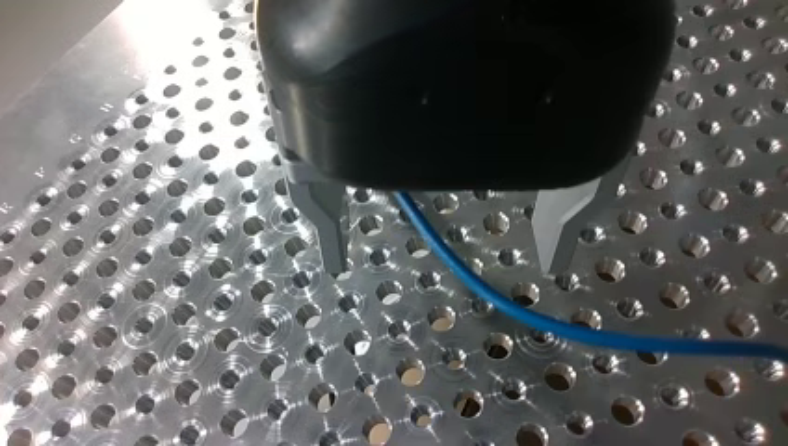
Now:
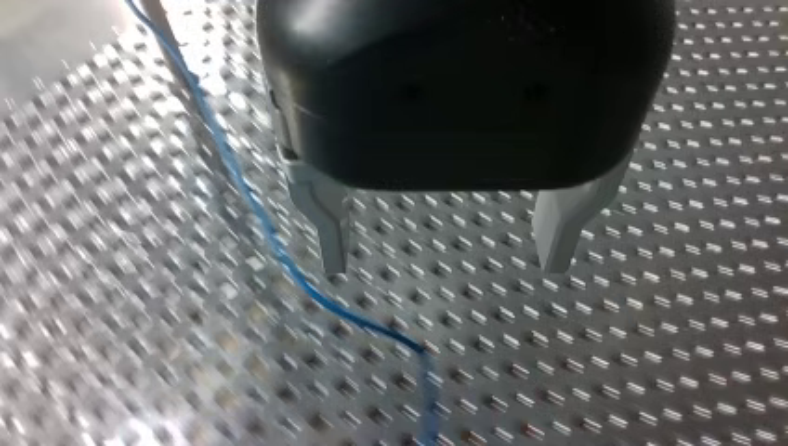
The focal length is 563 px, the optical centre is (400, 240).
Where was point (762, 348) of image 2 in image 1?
out of view
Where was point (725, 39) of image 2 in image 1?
out of view
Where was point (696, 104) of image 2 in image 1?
out of view
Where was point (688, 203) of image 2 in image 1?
out of view
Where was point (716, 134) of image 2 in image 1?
out of view
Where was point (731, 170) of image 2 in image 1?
out of view
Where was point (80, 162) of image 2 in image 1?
[180, 188]
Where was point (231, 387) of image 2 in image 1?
out of view
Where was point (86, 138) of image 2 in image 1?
[180, 156]
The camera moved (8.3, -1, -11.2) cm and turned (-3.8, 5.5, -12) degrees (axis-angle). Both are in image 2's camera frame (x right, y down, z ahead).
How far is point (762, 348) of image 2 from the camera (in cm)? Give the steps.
Same point in image 1: out of view, so can't triangulate
Estimated depth ≈ 29.3 cm
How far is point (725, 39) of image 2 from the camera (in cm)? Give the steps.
Same point in image 1: out of view, so can't triangulate
Estimated depth ≈ 39.6 cm
